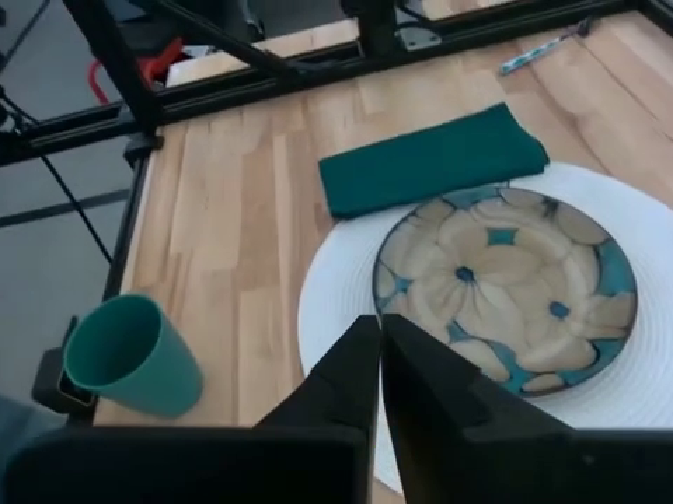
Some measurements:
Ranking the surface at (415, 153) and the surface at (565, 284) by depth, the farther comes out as the surface at (415, 153).
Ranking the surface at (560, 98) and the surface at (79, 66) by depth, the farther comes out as the surface at (79, 66).
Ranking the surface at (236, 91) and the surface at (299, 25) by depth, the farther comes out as the surface at (299, 25).
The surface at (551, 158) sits 50.3 cm from the camera.
